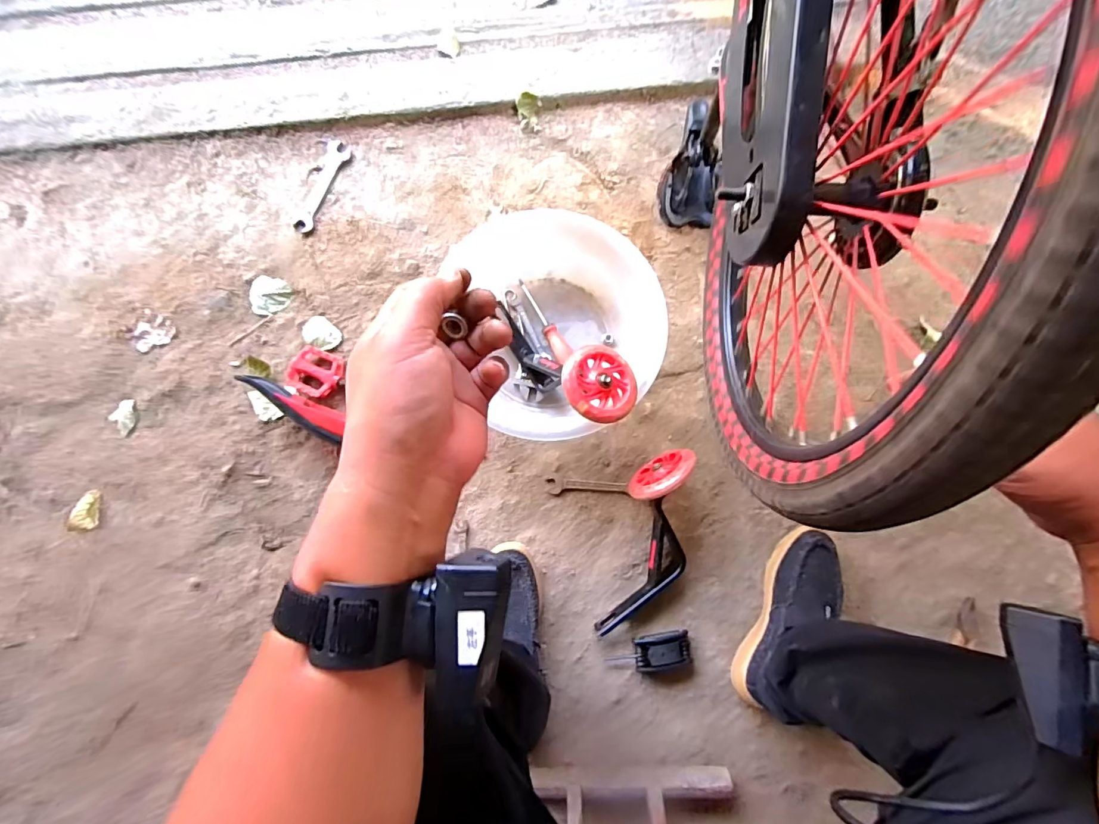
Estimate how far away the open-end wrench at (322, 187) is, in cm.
82.8
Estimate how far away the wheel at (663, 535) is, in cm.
68.8
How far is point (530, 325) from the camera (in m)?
0.779
